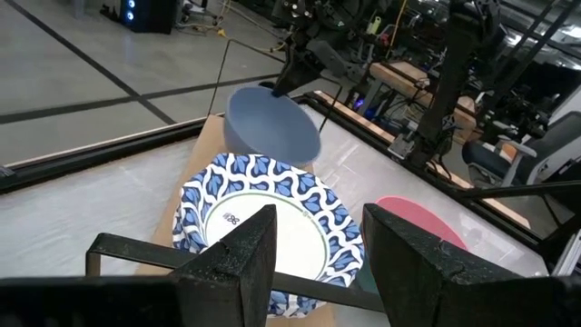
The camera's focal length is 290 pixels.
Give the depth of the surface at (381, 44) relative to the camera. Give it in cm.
around 208.7 cm
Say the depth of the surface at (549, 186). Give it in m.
around 0.553 m
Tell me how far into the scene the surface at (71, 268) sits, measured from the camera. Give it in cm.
around 28.9 cm
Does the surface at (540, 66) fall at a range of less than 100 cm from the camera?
no
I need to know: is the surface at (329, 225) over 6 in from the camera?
yes
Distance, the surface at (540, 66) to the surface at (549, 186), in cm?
around 203.9 cm
